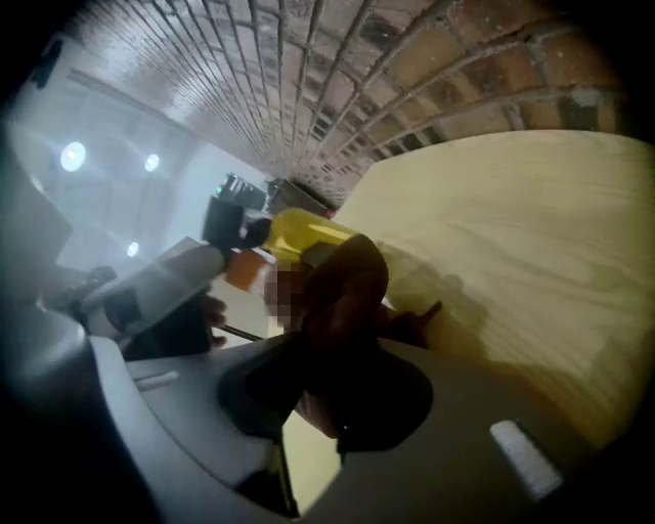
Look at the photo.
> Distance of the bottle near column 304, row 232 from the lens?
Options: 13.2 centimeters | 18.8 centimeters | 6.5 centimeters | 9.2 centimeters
13.2 centimeters
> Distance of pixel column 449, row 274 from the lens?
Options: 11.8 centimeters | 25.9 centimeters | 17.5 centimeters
11.8 centimeters
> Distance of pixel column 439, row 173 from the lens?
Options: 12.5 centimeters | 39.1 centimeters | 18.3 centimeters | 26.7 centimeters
18.3 centimeters
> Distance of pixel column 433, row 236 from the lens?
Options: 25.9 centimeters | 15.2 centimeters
15.2 centimeters
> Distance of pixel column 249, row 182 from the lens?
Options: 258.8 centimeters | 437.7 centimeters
437.7 centimeters
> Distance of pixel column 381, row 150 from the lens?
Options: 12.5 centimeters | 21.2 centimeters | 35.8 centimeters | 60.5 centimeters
35.8 centimeters
